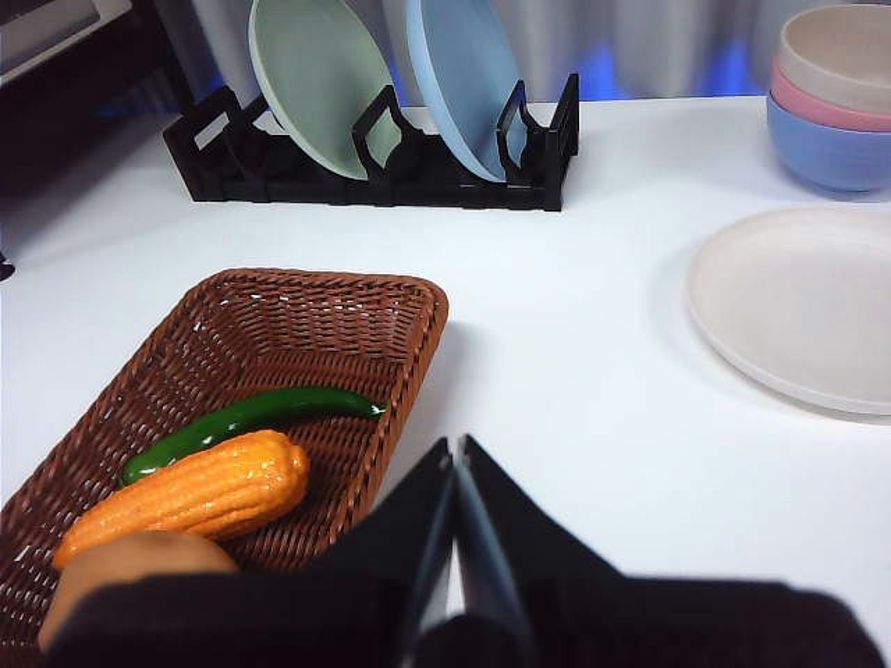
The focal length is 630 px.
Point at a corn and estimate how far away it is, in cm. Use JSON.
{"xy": [220, 493], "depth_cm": 32.6}
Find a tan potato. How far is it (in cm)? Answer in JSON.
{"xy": [141, 555], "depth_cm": 28.8}
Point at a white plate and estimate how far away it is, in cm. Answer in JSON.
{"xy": [790, 285], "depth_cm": 45.5}
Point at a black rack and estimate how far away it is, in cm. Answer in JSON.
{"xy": [248, 163], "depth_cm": 66.7}
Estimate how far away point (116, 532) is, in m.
0.322
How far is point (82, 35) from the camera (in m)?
0.706
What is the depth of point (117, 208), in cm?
70.2
